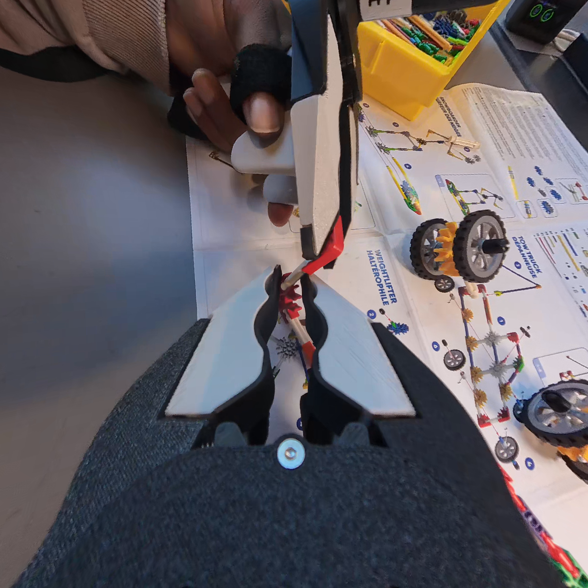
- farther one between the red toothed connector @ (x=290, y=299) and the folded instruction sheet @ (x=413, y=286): the folded instruction sheet
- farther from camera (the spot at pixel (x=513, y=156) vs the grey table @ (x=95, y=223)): the spot at pixel (x=513, y=156)
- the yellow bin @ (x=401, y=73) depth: 21.5 centimetres
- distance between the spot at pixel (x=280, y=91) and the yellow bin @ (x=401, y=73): 17.6 centimetres
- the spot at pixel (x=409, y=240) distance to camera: 19.9 centimetres
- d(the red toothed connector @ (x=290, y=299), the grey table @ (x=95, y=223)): 13.6 centimetres
